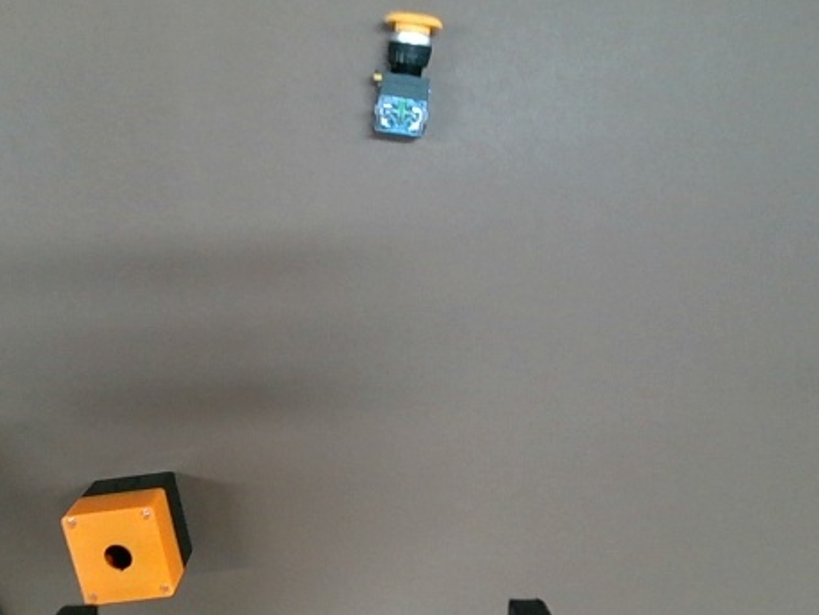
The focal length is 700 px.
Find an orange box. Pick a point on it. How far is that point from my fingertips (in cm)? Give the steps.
Where the fingertips would meet: pixel (304, 614), depth ≈ 16.4 cm
Orange box: pixel (126, 545), depth ≈ 52.4 cm
Ahead = object depth − fingertip depth = 52.4 − 16.4 = 36.0 cm
Right of the fingertips ≈ -15.9 cm
Down from the fingertips ≈ 8.0 cm
Distance = √(ahead² + right² + down²) = √(36.0² + (-15.9)² + 8.0²) = 40.2 cm
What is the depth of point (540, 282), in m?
0.523
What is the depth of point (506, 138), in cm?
49.5
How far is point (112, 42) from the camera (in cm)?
48.4
